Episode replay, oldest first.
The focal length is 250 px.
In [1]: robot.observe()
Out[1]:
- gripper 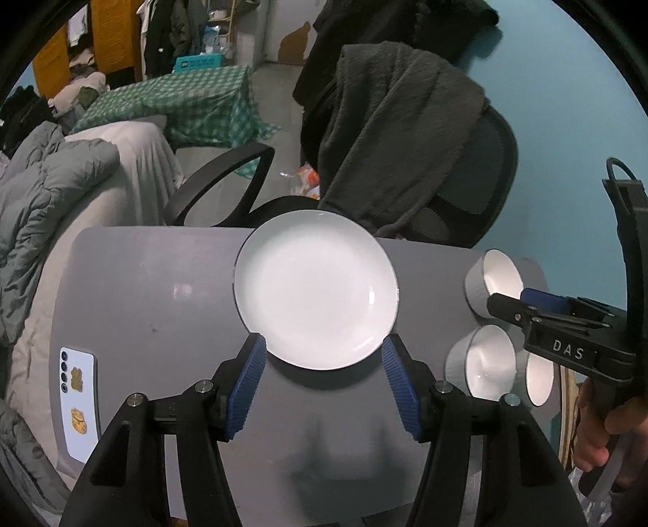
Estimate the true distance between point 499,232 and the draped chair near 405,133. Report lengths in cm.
45.4
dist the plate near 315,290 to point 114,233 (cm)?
27.8
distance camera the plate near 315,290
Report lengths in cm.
26.6
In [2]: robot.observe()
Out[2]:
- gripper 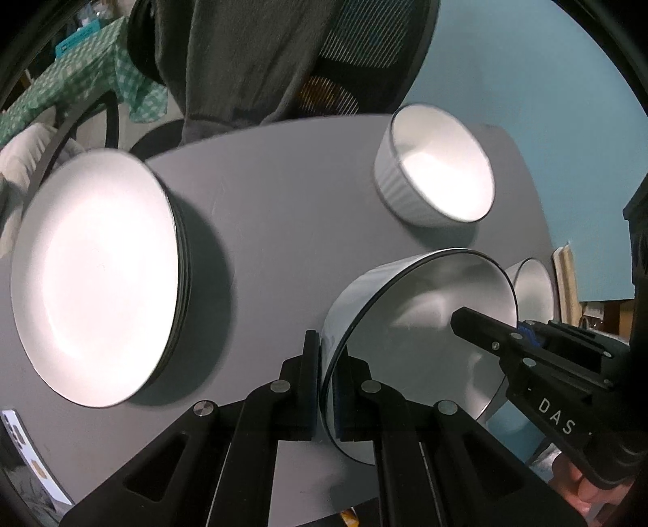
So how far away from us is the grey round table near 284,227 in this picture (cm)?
18.6
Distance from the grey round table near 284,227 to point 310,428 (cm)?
14.9
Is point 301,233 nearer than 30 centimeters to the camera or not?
yes
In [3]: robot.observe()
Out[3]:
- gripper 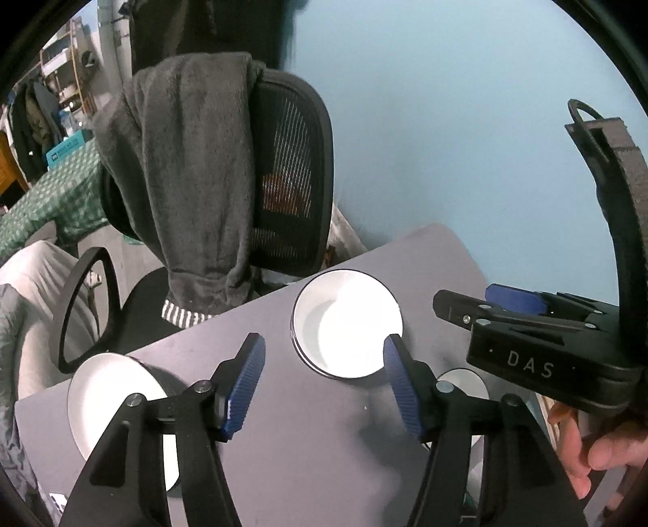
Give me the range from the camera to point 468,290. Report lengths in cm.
36.0
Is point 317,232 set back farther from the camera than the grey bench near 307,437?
yes
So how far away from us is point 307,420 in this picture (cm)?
24.1
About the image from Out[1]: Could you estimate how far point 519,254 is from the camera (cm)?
52.3
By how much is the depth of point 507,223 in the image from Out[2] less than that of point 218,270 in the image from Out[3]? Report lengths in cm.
19.1
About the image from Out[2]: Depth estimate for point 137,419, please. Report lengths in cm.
13.8
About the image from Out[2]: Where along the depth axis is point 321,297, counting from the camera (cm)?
19.0
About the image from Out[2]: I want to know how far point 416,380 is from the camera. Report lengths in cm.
15.6
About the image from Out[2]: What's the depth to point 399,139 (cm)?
18.9
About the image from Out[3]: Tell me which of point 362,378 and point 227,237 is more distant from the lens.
point 227,237
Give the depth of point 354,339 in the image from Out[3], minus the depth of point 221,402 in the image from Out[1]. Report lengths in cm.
19.4
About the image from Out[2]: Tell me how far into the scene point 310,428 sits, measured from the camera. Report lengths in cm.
6.5
